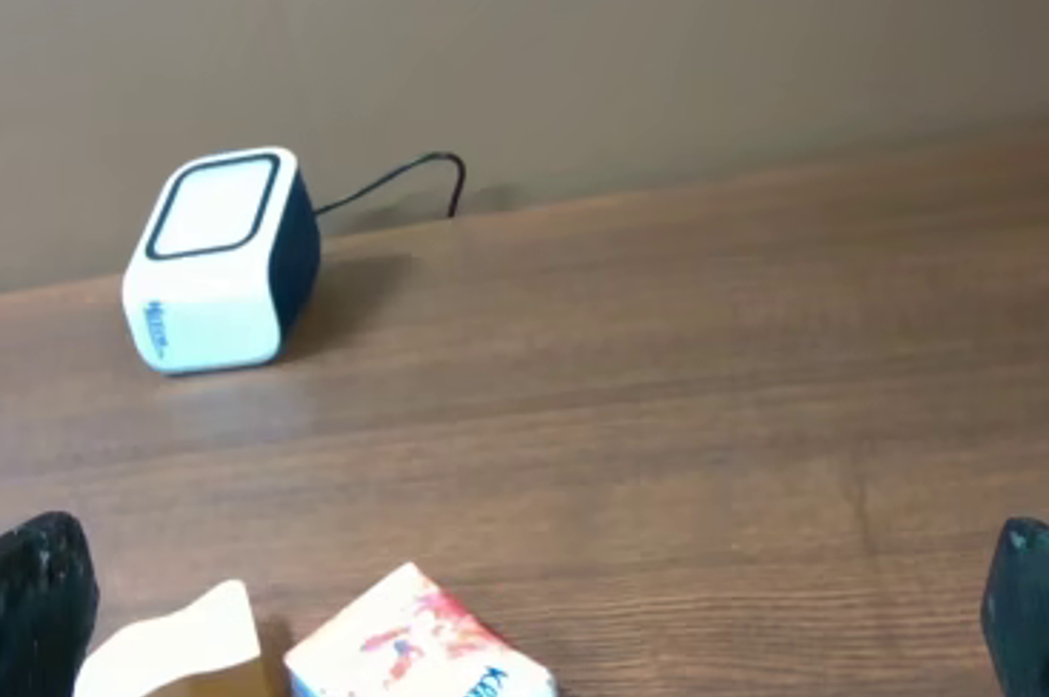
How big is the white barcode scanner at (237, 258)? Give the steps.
True size ≈ 11.0 cm
Opposite edges: (125, 271), (318, 250)
Size in pixels = √((318 − 125)² + (271 − 250)²) = 194 px
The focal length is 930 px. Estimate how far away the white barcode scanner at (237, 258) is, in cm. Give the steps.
Depth = focal length × true size ÷ size in pixels = 930 × 11.0 ÷ 194 = 52.7 cm
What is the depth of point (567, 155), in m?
0.632
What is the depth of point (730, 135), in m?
0.619
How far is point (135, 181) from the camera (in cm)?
66.3
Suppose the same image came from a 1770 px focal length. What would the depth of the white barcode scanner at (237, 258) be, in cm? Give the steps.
Depth = focal length × true size ÷ size in pixels = 1770 × 11.0 ÷ 194 = 100.4 cm
